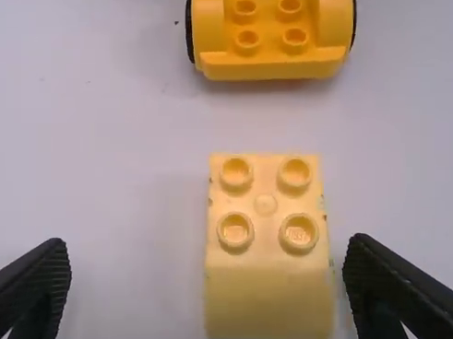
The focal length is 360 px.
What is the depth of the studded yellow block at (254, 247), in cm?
9.1
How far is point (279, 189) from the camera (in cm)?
9.9
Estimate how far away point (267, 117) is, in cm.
13.5
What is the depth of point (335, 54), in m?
0.122
